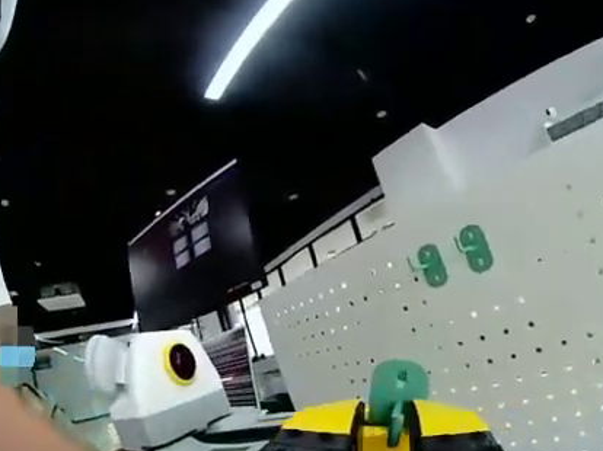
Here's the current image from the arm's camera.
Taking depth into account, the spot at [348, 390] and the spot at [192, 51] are 226 centimeters apart.
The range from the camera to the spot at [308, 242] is 473 centimeters.
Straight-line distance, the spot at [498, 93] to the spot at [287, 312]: 286 centimeters.
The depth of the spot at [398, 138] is 302 centimeters.
